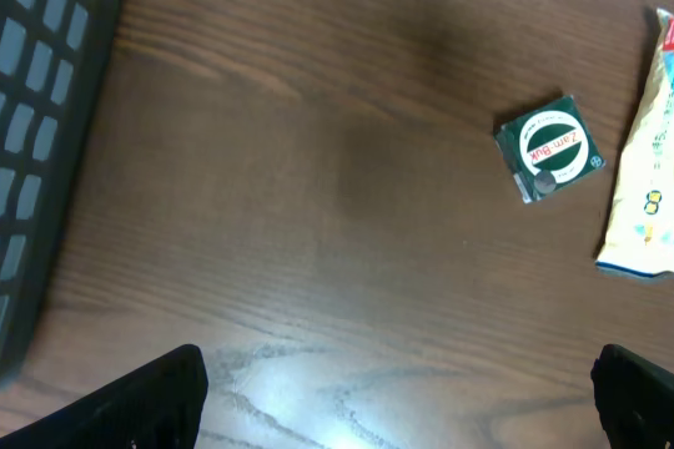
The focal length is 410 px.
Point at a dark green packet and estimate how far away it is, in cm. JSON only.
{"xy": [544, 141], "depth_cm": 30.3}
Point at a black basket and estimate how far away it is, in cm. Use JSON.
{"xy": [53, 33], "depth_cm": 22.8}
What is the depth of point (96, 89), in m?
0.289
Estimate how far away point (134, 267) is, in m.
0.289
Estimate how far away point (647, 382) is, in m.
0.076
